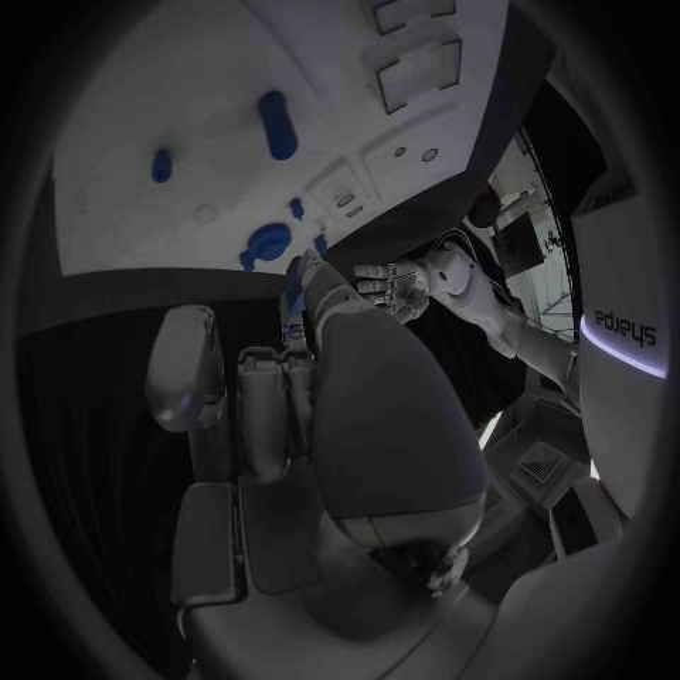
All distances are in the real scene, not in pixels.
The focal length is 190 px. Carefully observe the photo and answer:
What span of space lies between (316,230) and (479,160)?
0.306 metres

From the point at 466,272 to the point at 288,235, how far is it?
0.372 metres

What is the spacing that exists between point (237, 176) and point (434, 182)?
304mm

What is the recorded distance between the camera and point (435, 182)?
26.3cm

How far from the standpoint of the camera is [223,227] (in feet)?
0.602

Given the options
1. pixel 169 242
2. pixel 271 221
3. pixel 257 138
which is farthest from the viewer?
pixel 271 221

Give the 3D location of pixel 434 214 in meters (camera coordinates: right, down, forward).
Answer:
(0.253, -0.253, 0.410)

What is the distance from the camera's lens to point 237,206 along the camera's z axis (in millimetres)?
167

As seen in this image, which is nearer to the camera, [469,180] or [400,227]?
[469,180]

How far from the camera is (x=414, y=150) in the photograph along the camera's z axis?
0.180 m

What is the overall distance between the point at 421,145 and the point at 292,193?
0.534ft

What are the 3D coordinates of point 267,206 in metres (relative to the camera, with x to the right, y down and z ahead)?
(-0.076, -0.121, 0.191)

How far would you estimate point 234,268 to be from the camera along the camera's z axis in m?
0.281

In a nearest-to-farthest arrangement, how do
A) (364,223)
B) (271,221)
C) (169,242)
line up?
(169,242)
(271,221)
(364,223)

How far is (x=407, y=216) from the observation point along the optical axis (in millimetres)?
376

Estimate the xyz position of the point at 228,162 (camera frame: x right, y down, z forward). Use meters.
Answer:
(-0.083, -0.111, 0.113)

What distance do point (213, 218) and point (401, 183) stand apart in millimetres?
257

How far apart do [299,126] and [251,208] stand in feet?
0.304

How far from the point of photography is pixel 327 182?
0.193 meters

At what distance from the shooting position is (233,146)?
0.102 meters

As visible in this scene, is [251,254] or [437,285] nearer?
[251,254]

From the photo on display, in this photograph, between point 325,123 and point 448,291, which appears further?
point 448,291

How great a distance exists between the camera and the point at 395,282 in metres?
0.373
